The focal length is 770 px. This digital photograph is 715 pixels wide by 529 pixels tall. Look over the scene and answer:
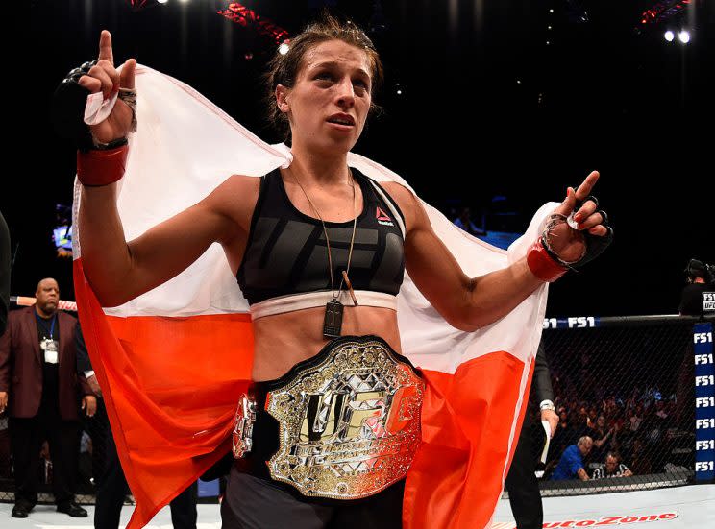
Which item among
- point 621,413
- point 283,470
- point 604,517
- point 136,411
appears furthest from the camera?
point 621,413

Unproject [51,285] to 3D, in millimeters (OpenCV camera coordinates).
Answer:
(-1925, 133, 4852)

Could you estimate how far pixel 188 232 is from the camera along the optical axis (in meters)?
1.48

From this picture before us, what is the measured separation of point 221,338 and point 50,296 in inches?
135

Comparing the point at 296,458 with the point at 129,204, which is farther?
the point at 129,204

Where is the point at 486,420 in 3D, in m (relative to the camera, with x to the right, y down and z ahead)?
(0.29, 0.35, 1.71)

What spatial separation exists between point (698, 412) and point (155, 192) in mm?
4718

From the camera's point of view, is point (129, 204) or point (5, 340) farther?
point (5, 340)

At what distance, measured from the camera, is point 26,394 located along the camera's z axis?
4676 mm

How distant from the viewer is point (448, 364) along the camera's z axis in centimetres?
189

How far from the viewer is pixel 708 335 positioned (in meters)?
5.36

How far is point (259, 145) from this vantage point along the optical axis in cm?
180

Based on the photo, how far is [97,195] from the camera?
1.33m

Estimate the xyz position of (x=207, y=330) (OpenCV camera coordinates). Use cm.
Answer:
(-34, 15, 175)

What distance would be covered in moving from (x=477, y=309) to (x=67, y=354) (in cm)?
373

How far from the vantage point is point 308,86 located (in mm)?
1595

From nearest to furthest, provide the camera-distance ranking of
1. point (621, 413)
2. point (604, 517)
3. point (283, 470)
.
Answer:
point (283, 470)
point (604, 517)
point (621, 413)

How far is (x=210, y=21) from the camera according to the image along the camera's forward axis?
8.97 metres

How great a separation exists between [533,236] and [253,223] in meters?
0.67

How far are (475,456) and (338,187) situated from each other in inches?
25.5

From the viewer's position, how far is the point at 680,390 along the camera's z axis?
5738mm

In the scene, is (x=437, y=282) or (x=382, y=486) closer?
(x=382, y=486)

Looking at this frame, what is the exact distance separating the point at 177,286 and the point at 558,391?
601cm
